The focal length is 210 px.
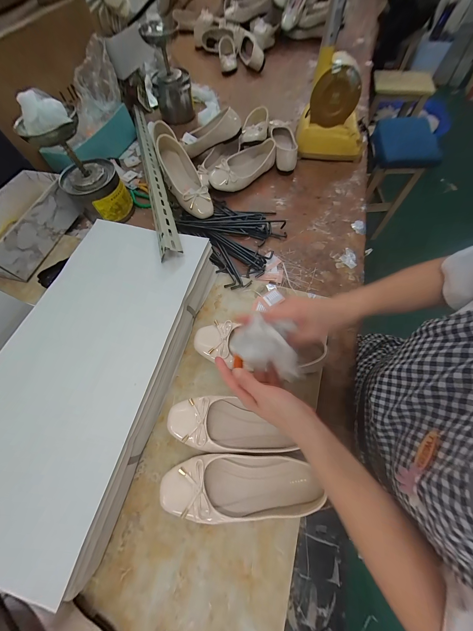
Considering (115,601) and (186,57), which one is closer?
(115,601)

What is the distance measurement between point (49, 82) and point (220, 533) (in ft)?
4.586

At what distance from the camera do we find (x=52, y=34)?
0.647 meters

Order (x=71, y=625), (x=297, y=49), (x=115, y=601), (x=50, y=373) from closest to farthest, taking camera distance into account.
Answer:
(x=71, y=625) → (x=115, y=601) → (x=50, y=373) → (x=297, y=49)

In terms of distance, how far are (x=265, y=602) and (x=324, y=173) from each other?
0.958m

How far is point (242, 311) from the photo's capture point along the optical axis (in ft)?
1.509

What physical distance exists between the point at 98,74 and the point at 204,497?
3.628 ft

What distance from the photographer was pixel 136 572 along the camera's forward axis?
0.305m

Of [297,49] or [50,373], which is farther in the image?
[297,49]

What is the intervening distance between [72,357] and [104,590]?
361 millimetres

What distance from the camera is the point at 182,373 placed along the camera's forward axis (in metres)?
0.420

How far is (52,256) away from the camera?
0.550m

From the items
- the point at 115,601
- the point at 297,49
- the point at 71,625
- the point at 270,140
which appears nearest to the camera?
the point at 71,625

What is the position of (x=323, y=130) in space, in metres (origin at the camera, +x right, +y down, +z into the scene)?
(0.252, -0.535, 0.614)

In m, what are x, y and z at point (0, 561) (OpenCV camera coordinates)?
(-0.271, 0.282, 0.244)

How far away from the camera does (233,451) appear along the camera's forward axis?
334 millimetres

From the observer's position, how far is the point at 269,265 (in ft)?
1.714

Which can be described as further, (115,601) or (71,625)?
(115,601)

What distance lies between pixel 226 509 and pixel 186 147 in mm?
894

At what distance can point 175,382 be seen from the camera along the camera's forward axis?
411 mm

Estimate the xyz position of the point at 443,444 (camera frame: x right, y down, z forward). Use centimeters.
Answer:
(18.4, 11.5, 18.9)

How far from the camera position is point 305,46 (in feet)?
2.906

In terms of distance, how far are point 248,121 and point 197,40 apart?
91.9cm
